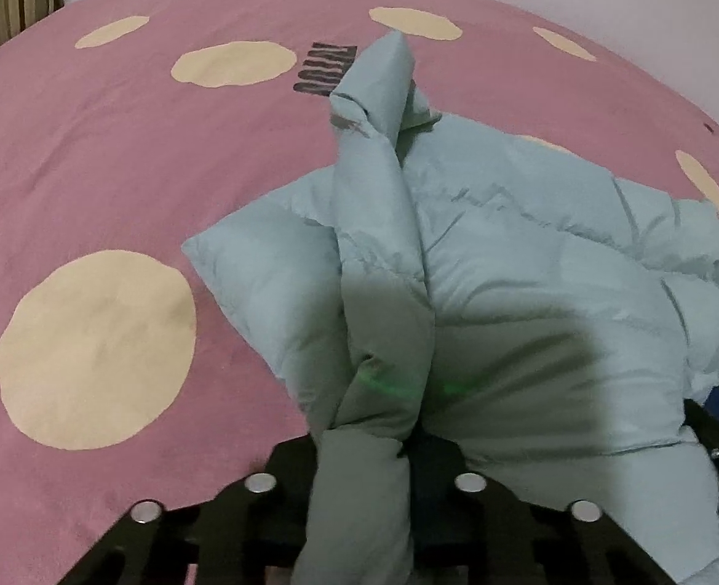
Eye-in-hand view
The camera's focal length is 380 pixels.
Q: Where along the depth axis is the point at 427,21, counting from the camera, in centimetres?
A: 38 cm
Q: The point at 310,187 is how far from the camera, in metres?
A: 0.16 m
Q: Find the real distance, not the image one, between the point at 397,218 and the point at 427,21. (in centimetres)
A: 41 cm
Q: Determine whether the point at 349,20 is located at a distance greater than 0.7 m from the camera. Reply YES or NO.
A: NO
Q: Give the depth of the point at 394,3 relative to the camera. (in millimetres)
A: 404 mm
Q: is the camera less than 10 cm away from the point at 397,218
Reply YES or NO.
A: NO
